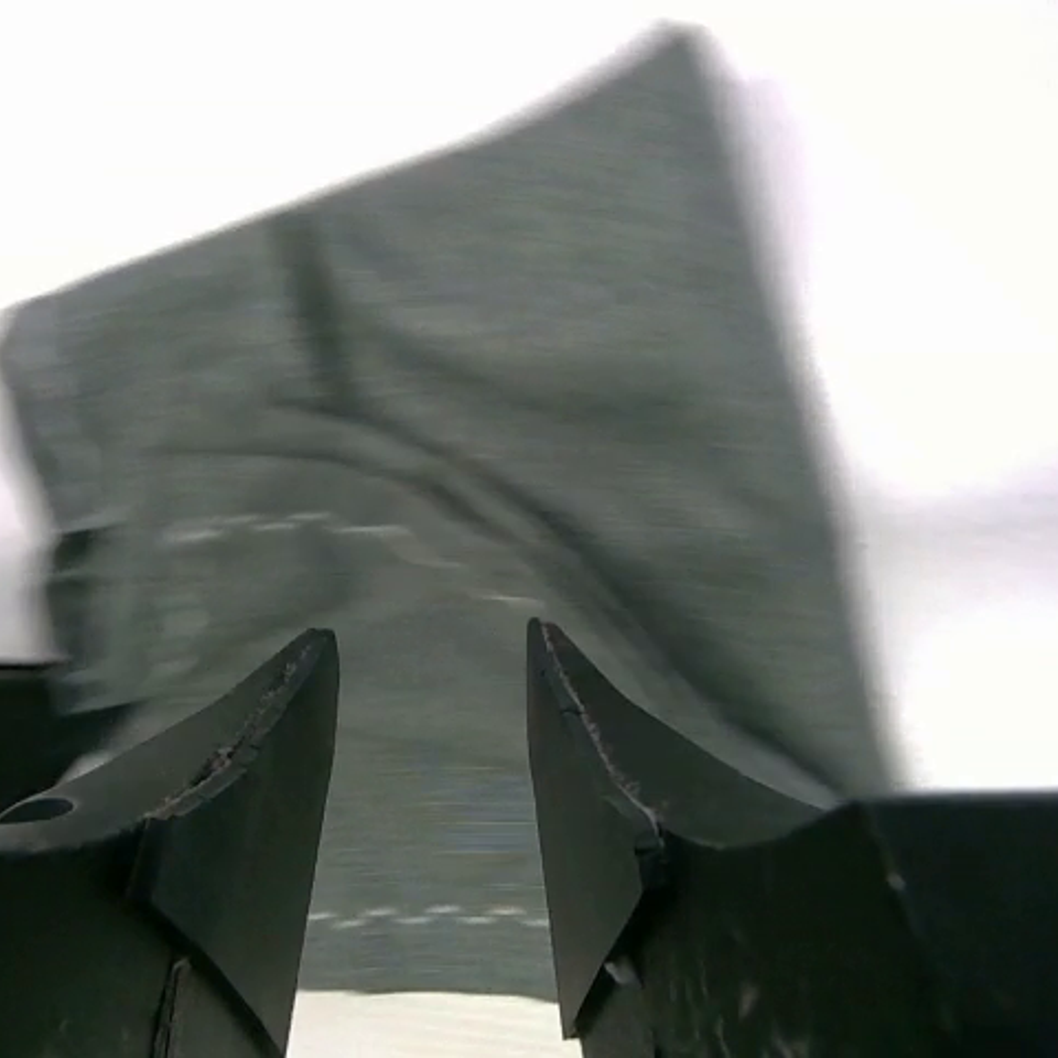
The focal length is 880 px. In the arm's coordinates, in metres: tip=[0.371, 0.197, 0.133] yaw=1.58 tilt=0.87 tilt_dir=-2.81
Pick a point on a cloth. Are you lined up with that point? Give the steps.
Cloth: pixel (468, 395)
Where the gripper would land, going straight down: (568, 581)
Offset right in the image: about -0.028 m
Offset up in the image: about 0.052 m
Image right, in the arm's axes = (cos(yaw), sin(yaw)) = (cos(1.58), sin(1.58)) = (-0.009, 1.000)
Image up, in the arm's axes = (-sin(yaw), cos(yaw)) = (-1.000, -0.009)
Move = offset right * image right + offset up * image up = -0.028 * (-0.009, 1.000) + 0.052 * (-1.000, -0.009) = (-0.052, -0.028) m
New position = tip + move = (0.371, 0.197) + (-0.052, -0.028) = (0.319, 0.169) m
Length of the move = sqrt((-0.052)^2 + (-0.028)^2) = 0.059 m
Lined up (within 0.02 m)? 0.059 >= 0.02, so no
